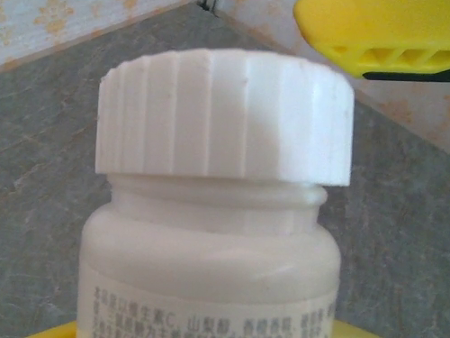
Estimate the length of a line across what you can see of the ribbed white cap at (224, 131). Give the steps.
Physical size ≈ 1.5 cm
Endpoints: (222, 177), (229, 49)
Apparent size = √((229 − 222)² + (177 − 49)²) = 128 px
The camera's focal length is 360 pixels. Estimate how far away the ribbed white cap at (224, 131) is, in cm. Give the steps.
Depth = focal length × physical size ÷ apparent size = 360 × 1.5 ÷ 128 = 4.2 cm
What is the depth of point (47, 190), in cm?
33.7
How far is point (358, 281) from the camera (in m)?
0.347
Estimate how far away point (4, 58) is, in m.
0.436
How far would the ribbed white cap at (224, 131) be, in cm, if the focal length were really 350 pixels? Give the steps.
Depth = focal length × physical size ÷ apparent size = 350 × 1.5 ÷ 128 = 4.1 cm
